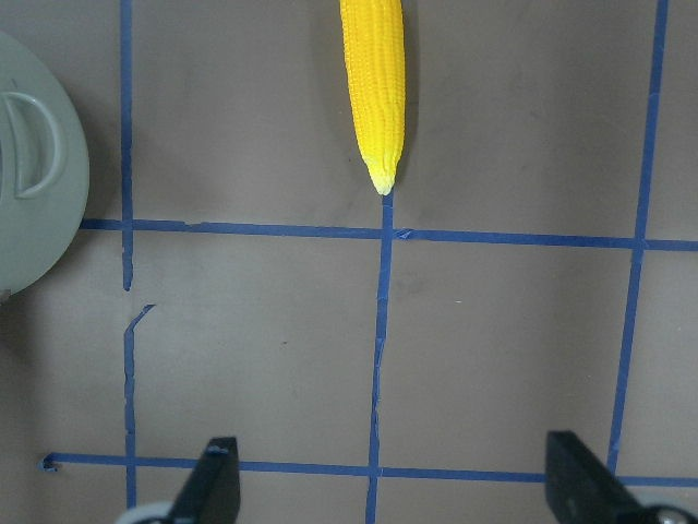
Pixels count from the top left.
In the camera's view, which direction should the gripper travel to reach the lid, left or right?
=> Left
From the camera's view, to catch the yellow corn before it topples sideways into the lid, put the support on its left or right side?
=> Left
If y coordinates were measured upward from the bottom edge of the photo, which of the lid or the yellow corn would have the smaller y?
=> The lid
